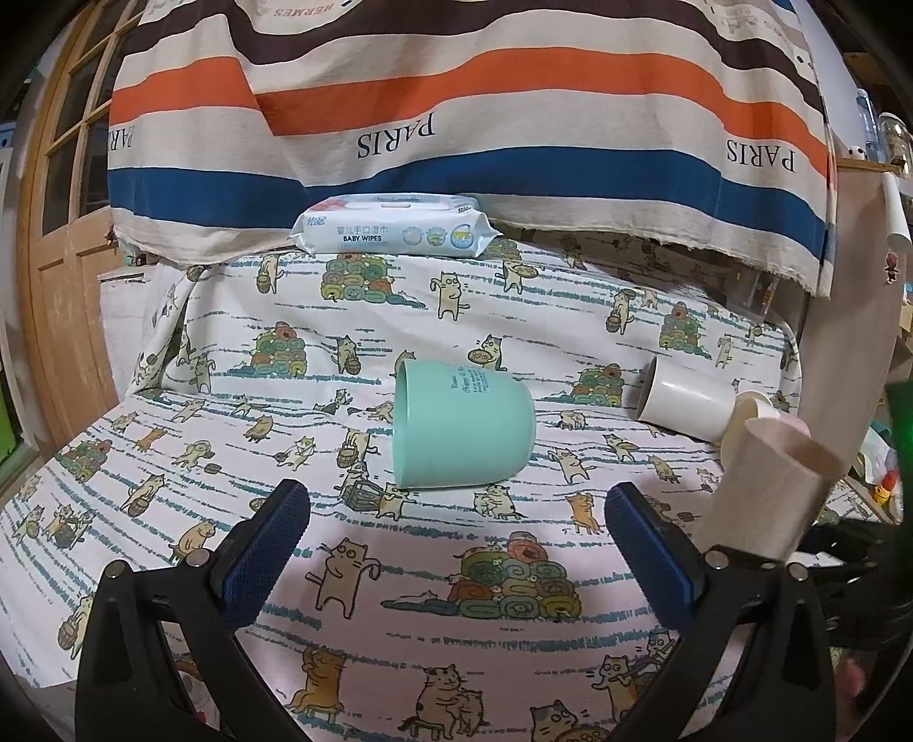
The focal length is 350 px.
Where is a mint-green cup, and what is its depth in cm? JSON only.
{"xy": [464, 426], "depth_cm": 21.2}
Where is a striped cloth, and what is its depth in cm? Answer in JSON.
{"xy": [661, 119], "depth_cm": 26.1}
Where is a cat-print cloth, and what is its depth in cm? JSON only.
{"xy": [439, 614], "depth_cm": 15.5}
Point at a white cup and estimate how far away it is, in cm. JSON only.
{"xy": [683, 400], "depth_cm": 32.8}
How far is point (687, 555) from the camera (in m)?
0.062
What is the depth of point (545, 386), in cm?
40.9
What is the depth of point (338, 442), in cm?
28.9
